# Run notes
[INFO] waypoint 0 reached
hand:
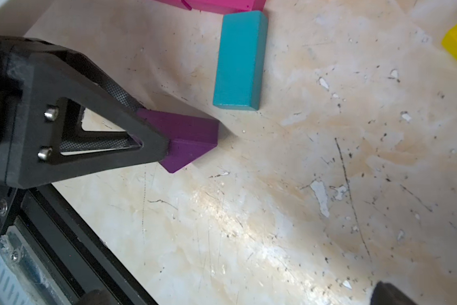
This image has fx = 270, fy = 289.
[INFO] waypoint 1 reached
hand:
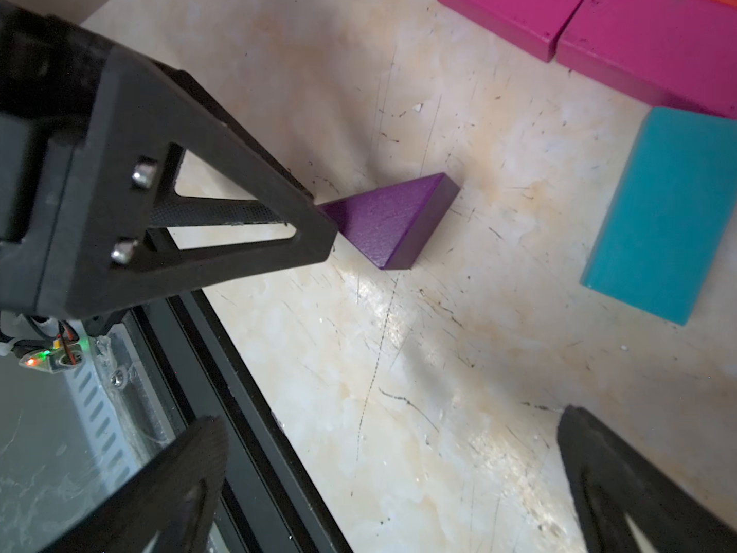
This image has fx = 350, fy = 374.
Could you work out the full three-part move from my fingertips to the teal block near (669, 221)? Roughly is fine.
88 mm to the right, 42 mm up, 38 mm forward
